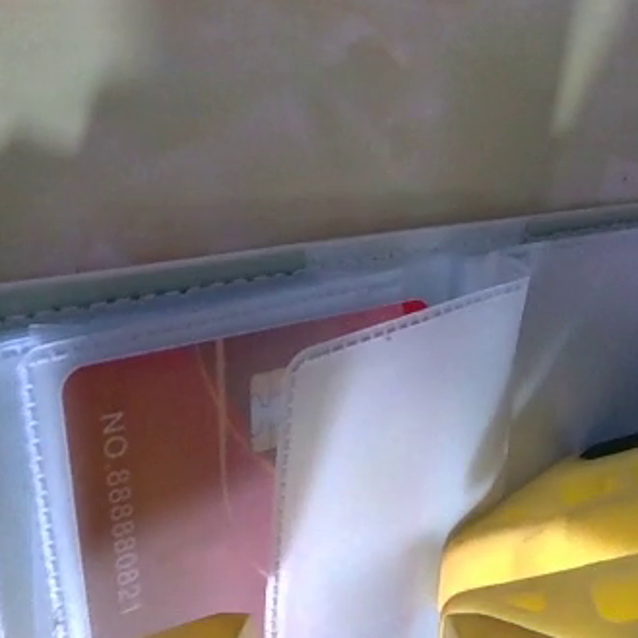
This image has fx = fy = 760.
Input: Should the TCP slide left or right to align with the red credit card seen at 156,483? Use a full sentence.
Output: For alignment with the red credit card seen at 156,483, the direction of travel is left.
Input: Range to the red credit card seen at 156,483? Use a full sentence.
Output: The red credit card seen at 156,483 lies at roughly 0.092m from the camera.
